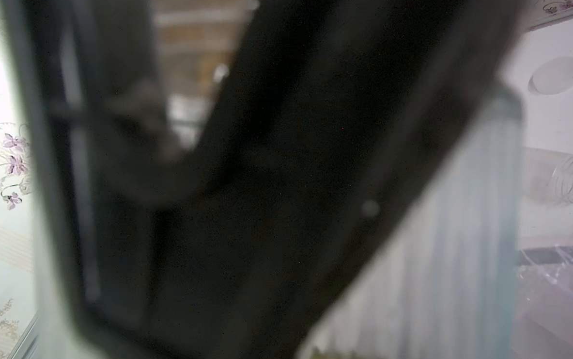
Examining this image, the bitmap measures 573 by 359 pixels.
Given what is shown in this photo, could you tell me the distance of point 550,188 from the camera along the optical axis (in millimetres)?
440

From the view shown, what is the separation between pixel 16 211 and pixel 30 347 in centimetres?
17.7

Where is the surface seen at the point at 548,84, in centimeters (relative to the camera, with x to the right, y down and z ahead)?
(40.4, -13.7, 52.2)

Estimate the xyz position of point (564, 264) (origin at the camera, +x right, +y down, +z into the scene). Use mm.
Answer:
(125, 36, 150)

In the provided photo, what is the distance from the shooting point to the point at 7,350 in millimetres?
432

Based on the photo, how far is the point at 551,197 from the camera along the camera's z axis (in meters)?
0.43

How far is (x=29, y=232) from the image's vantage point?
0.45 meters

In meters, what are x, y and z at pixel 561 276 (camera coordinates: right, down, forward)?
(0.123, 0.041, 0.150)

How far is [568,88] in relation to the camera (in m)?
0.50

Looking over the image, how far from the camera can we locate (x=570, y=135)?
18.03 inches

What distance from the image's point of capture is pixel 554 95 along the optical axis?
19.88 inches

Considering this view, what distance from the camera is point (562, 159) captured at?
449 mm

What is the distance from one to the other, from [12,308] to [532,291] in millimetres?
585

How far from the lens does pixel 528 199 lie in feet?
1.49
